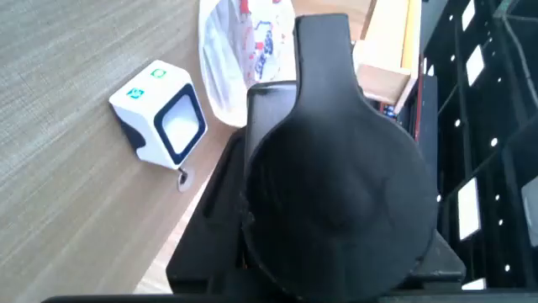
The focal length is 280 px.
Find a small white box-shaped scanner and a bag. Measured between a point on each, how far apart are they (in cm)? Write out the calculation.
Small white box-shaped scanner: at (155, 104), depth ≈ 32.3 cm
Bag: at (245, 28), depth ≈ 57.0 cm
Gap across the image ≈ 21.9 cm
Depth gap = 57.0 - 32.3 = 24.7 cm
Distance = √(gap across the image² + depth gap²) = √(21.9² + 24.7²) = 33.0 cm
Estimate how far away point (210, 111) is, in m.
0.58
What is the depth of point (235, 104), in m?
0.58
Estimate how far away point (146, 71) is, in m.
0.35
